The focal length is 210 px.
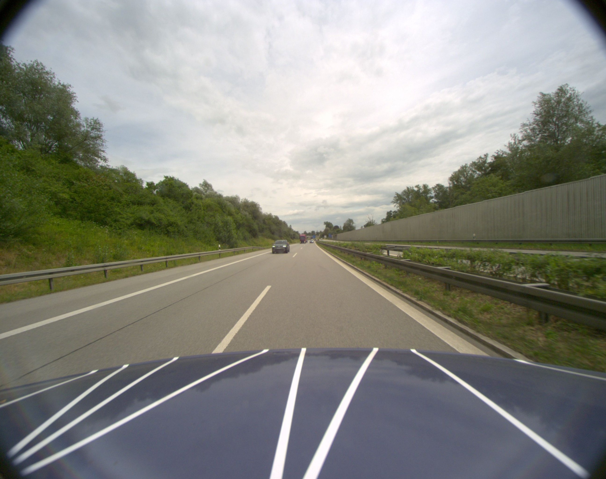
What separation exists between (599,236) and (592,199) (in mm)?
2382

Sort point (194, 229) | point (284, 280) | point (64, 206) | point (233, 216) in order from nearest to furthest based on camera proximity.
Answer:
point (284, 280) → point (64, 206) → point (194, 229) → point (233, 216)

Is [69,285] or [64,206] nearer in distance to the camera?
[69,285]

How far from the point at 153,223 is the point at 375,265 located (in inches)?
864

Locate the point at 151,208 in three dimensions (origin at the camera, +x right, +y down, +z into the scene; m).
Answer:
(-16.12, -3.56, 22.43)

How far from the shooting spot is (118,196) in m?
19.1

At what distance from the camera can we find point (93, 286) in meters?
8.63

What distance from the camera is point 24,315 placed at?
5.31 m

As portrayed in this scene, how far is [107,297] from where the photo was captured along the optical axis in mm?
6795

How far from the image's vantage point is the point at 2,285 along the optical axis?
251 inches

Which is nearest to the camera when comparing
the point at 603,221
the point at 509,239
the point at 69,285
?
the point at 69,285

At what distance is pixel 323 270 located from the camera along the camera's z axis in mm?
11163

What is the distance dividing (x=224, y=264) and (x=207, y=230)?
16.8 m

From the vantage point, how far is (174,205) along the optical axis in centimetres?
2811

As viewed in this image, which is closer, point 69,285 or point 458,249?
point 69,285

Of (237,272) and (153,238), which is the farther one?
(153,238)

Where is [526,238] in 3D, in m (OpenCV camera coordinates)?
(18.62, -0.24, 17.84)

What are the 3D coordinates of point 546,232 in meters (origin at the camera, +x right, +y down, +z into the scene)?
(18.62, -0.73, 16.36)

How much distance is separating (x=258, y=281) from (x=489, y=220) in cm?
2424

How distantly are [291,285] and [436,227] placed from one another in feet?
96.2

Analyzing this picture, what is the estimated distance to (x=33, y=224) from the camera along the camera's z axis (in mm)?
11407

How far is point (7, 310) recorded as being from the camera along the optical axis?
576 cm

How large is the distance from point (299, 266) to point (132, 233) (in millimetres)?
16608
